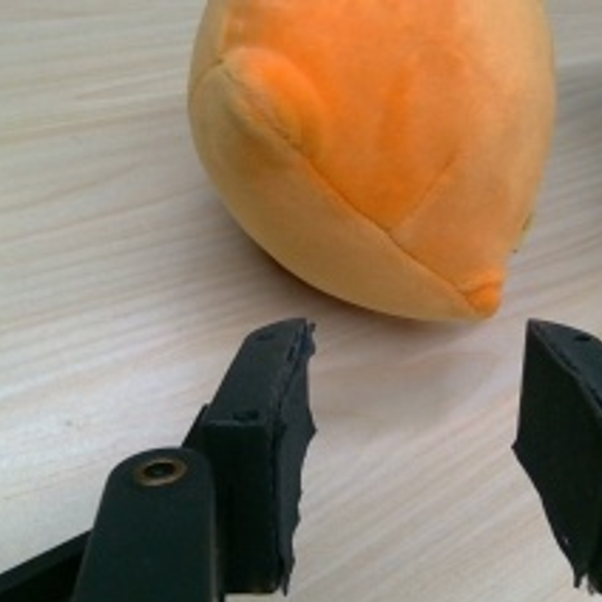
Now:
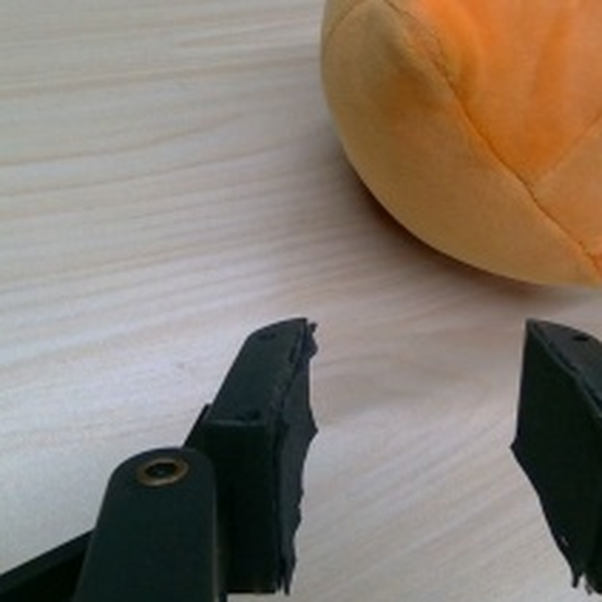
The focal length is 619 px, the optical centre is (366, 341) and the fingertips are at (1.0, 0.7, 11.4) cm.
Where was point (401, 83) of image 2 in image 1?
[247, 146]
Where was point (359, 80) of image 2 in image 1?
[214, 143]
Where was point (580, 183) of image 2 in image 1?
[440, 226]
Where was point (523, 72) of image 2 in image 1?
[369, 128]
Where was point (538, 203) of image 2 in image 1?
[401, 247]
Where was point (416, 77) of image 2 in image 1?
[258, 141]
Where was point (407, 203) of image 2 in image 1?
[283, 250]
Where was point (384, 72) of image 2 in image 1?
[231, 136]
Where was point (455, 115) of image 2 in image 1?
[305, 171]
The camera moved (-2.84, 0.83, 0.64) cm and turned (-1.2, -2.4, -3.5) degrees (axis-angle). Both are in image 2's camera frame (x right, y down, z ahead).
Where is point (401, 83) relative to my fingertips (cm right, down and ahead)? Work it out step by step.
Same point in image 1: (247, 146)
Lens distortion: small
With the camera's turn undone = (247, 146) rotated by (1.2, 2.4, 3.5) degrees = (285, 127)
Disparity in x = 285 - 401 = -116 px
Pixels from centre = 285 - 366 = -81 px
Depth = (focal length × move right - pixels from centre × move ahead) / disparity = (619 × (-2.84) - (-81) × 0.64) / (-116) = (-1757.96 - (-51.84)) / (-116) = -1706.12 / (-116) = 14.7 cm
Right of the camera = (x - centre x) × depth / focal length = (401 - 366) × 14.7 / 619 = 0.8 cm
Down from the camera = (y - centre y) × depth / focal length = (83 - 341) × 14.7 / 619 = -6.1 cm
Offset = (right, down, depth) - fingertips = (0.8, -6.1, 14.7) - (1.0, 0.7, 11.4) = (-0.2, -6.8, 3.3) cm
Between the fingers? no
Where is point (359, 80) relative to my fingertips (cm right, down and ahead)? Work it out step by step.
Same point in image 1: (214, 143)
Lens distortion: small
With the camera's turn undone = (214, 143) rotated by (1.2, 2.4, 3.5) degrees = (253, 122)
Disparity in x = 253 - 359 = -106 px
Pixels from centre = 253 - 366 = -113 px
Depth = (focal length × move right - pixels from centre × move ahead) / disparity = (619 × (-2.84) - (-113) × 0.64) / (-106) = (-1757.96 - (-72.32)) / (-106) = -1685.64 / (-106) = 15.9 cm
Right of the camera = (x - centre x) × depth / focal length = (359 - 366) × 15.9 / 619 = -0.2 cm
Down from the camera = (y - centre y) × depth / focal length = (80 - 341) × 15.9 / 619 = -6.7 cm
Offset = (right, down, depth) - fingertips = (-0.2, -6.7, 15.9) - (1.0, 0.7, 11.4) = (-1.2, -7.4, 4.5) cm
Between the fingers? no
